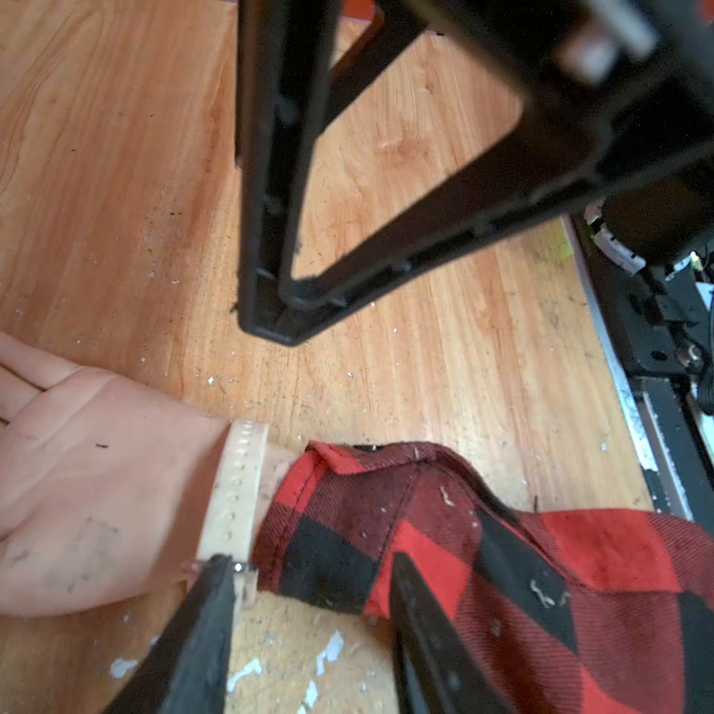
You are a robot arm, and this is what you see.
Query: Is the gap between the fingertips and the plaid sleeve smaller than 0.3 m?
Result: Yes.
